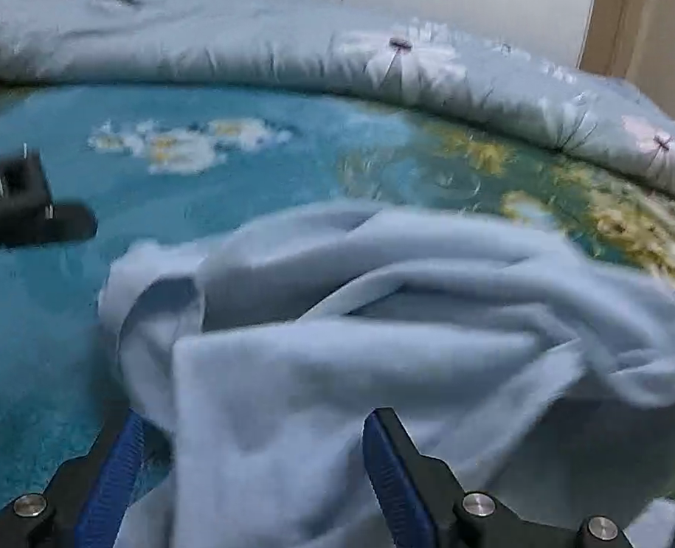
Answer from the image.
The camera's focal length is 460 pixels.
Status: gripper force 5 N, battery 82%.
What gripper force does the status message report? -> 5 N
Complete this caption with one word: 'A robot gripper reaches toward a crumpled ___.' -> Cloth
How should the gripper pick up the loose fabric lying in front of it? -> Pinch a raised fold and lift gently
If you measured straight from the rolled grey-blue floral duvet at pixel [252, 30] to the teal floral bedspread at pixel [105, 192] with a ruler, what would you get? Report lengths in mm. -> 427
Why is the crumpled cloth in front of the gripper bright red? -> It isn't red; the crumpled cloth is a pale grey-blue.
